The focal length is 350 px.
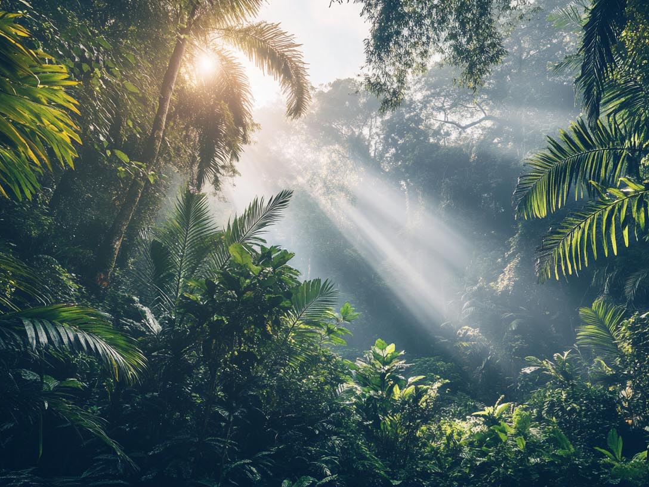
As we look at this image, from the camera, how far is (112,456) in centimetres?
277

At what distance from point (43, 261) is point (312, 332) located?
120 inches

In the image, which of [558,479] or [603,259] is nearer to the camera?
[558,479]

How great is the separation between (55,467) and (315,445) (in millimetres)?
2016

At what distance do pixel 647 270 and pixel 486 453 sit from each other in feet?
25.3

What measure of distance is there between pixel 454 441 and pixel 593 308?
3.79m

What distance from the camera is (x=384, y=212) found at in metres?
22.4

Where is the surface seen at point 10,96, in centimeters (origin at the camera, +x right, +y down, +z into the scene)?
(-113, -53, 143)

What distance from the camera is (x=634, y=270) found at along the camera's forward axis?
848 centimetres

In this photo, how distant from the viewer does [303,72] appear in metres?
6.64

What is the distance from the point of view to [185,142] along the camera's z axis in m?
6.92

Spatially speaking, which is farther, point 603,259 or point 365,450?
point 603,259

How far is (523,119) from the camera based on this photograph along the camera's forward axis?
1707cm

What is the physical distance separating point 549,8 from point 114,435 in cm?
2650

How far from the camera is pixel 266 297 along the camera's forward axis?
293 centimetres

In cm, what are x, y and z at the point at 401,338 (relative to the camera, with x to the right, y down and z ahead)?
(418, 499, 1835)

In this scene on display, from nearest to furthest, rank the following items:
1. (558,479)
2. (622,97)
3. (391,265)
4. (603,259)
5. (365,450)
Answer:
(558,479)
(365,450)
(622,97)
(603,259)
(391,265)

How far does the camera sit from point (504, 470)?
2.95 meters

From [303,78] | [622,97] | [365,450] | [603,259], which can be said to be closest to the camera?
[365,450]

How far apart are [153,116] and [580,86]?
256 inches

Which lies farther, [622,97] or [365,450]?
[622,97]

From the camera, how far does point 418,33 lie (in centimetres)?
510

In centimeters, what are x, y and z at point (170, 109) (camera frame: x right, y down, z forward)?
(-267, -238, 661)
